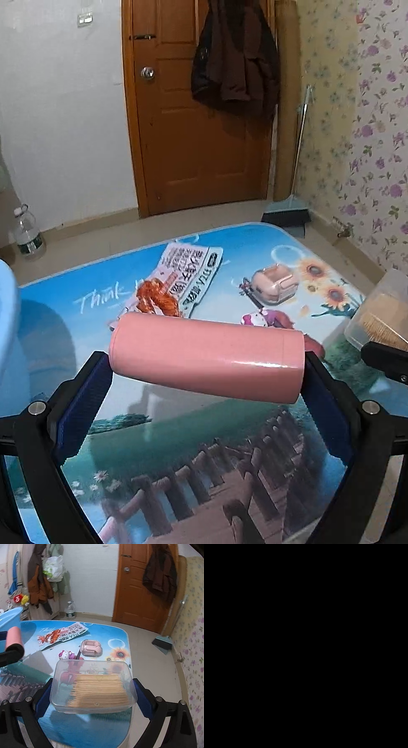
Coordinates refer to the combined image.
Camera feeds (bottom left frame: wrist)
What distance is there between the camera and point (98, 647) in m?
0.22

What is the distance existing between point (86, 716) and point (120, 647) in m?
0.20

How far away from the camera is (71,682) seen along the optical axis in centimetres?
9.2

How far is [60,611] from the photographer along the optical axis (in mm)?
1704

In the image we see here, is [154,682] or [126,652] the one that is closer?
[126,652]

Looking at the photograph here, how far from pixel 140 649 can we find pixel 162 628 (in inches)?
29.78

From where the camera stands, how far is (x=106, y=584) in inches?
49.29

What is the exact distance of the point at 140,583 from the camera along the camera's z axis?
1112 millimetres

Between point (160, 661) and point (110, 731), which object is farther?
point (160, 661)

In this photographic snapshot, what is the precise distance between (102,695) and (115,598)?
1.52 meters

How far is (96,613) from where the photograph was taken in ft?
5.31

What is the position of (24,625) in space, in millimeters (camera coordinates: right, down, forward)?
(-363, -107, 341)

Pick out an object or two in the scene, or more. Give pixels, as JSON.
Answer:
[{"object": "clear toothpick box", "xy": [93, 685]}]

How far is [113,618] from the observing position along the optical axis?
1594mm

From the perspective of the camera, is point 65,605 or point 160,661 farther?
point 65,605

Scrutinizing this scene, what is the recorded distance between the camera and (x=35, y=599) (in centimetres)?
86.4

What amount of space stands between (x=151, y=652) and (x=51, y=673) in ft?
4.02

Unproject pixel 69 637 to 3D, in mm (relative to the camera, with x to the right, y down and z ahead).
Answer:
(-97, -26, 273)
